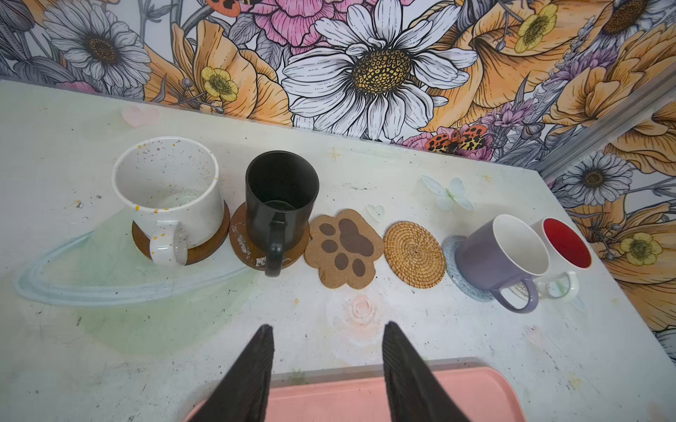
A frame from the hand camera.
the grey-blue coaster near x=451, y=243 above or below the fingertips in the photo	above
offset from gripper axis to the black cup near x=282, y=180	5.8 centimeters left, 2.7 centimeters down
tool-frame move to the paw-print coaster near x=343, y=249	2.5 centimeters right, 12.6 centimeters down, 22.3 centimeters forward
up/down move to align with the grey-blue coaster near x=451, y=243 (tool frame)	15.7 centimeters down
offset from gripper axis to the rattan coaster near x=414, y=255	13.9 centimeters right, 15.2 centimeters down
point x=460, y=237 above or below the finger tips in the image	above
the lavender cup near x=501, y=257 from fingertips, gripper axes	23.2 centimeters right, 11.4 centimeters down, 18.8 centimeters forward
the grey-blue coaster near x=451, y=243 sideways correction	21.8 centimeters right
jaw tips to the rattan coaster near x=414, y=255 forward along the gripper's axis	24.1 centimeters
